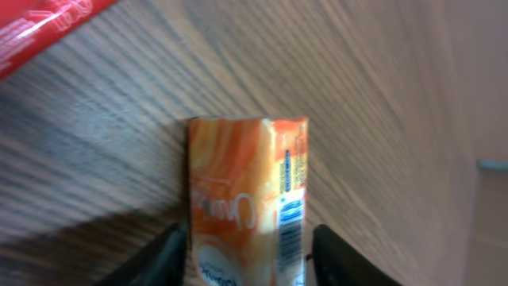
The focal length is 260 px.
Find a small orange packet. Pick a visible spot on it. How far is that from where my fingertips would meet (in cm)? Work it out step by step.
Where the fingertips would meet: pixel (251, 236), depth: about 9.5 cm
Small orange packet: pixel (248, 152), depth: about 8.6 cm
Forward = object depth - fingertip depth = 8.6 - 9.5 = -0.9 cm
Right of the fingertips: about -0.1 cm
Down from the fingertips: about -3.2 cm
Total distance = sqrt(forward^2 + right^2 + down^2) = sqrt((-0.9)^2 + (-0.1)^2 + (-3.2)^2) = 3.3 cm
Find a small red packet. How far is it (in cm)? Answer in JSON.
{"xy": [37, 21], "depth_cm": 7.6}
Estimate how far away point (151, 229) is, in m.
0.11
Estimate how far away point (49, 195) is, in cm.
8.8
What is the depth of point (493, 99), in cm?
51.3
